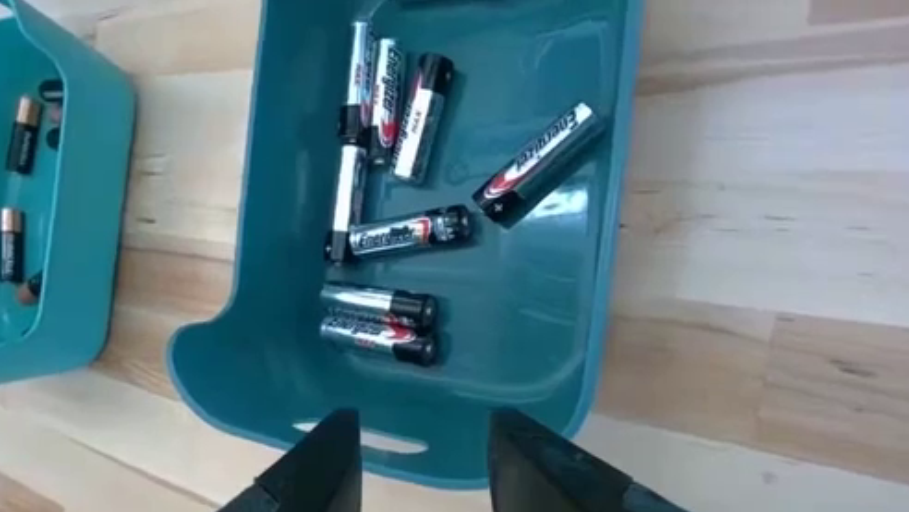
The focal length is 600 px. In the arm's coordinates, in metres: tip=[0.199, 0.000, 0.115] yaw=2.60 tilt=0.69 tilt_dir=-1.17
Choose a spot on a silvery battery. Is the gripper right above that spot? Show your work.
Silvery battery: at (388, 60)
Spot straight below the gripper: (590, 400)
Offset right in the image ≈ -0.074 m
Offset up in the image ≈ 0.134 m
Image right, in the arm's axes = (cos(yaw), sin(yaw)) = (cos(2.60), sin(2.60)) = (-0.857, 0.516)
Image up, in the arm's axes = (-sin(yaw), cos(yaw)) = (-0.516, -0.857)
Move = offset right × image right + offset up × image up = -0.074 × (-0.857, 0.516) + 0.134 × (-0.516, -0.857) = (-0.006, -0.153) m
New position = tip + move = (0.199, 0.000) + (-0.006, -0.153) = (0.193, -0.153) m
Distance to move = √((-0.006)² + (-0.153)²) = 0.153 m
Lined up (within 0.02 m)? 0.153 ≥ 0.02, so no
